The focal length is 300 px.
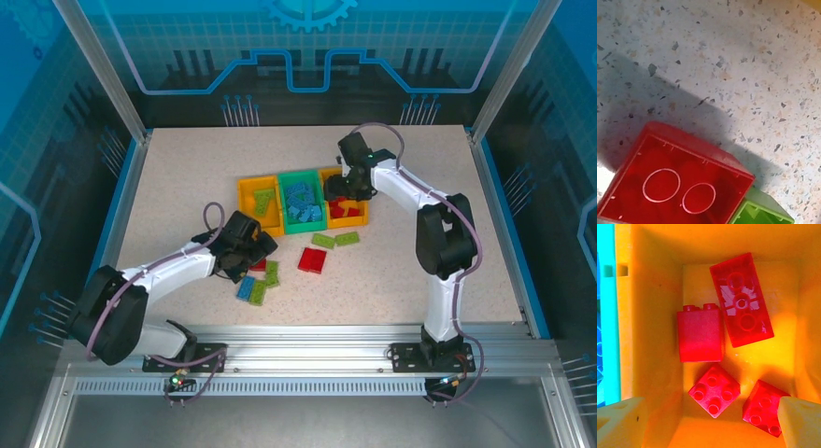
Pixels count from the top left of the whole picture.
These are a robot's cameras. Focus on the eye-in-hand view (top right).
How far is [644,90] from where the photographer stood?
0.359 ft

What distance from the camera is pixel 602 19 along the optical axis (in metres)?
0.095

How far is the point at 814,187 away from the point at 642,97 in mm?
110

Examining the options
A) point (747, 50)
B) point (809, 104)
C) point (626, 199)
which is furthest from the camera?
point (809, 104)

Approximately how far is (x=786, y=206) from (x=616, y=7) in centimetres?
12.9

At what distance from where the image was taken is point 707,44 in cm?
11.2

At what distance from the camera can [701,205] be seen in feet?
0.368

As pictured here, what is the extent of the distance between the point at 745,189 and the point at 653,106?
0.047m

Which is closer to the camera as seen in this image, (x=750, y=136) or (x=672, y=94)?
(x=672, y=94)

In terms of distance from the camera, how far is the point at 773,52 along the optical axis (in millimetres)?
125

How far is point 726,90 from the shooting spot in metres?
0.123

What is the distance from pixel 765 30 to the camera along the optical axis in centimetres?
12.0

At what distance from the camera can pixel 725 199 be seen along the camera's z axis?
115 mm

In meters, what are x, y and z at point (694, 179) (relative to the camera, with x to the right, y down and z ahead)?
(-0.005, 0.024, 0.107)

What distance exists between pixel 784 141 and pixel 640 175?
7.6 cm

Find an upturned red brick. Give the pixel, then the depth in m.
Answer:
(674, 184), 0.104 m

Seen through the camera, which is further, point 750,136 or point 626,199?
point 750,136

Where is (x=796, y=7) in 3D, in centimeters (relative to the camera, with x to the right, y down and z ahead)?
(3.7, -4.4, 12.2)
